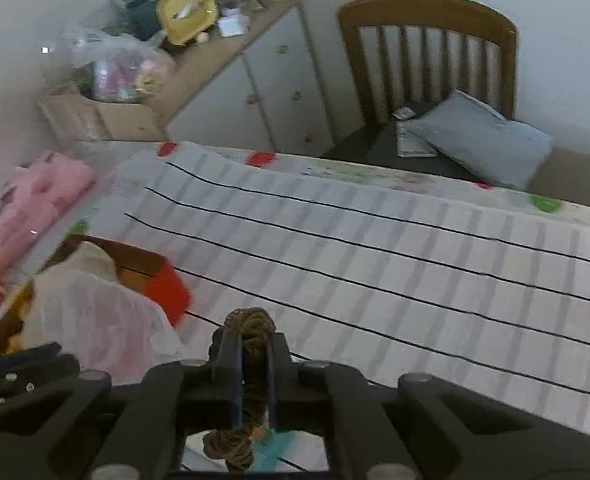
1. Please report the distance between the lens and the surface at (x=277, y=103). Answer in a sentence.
Measured from the camera, the surface at (x=277, y=103) is 110.8cm away.
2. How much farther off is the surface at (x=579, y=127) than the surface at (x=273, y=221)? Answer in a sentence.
Subtracting the depth of the surface at (x=273, y=221) from that of the surface at (x=579, y=127) gives 46.7cm.
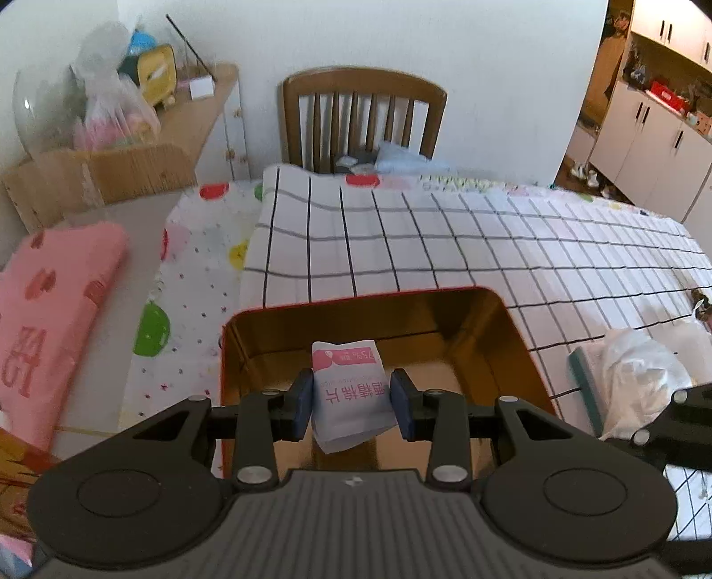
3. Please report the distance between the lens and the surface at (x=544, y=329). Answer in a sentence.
Measured from the camera, the surface at (x=544, y=329) is 27.5cm away.
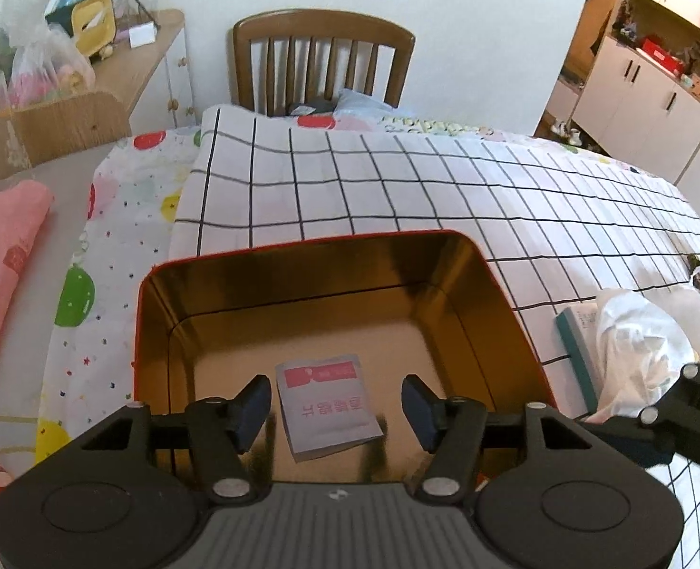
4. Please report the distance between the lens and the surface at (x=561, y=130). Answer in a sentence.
Measured from the camera, the surface at (x=561, y=130) is 217.2cm away.
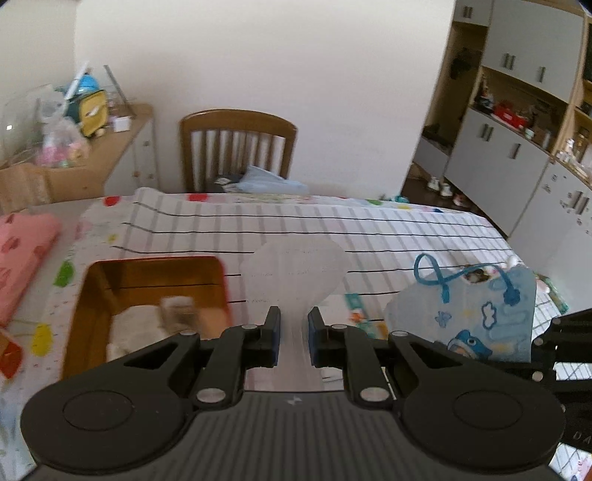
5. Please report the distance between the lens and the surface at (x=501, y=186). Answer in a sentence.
Measured from the camera, the surface at (x=501, y=186) is 187.5cm away.
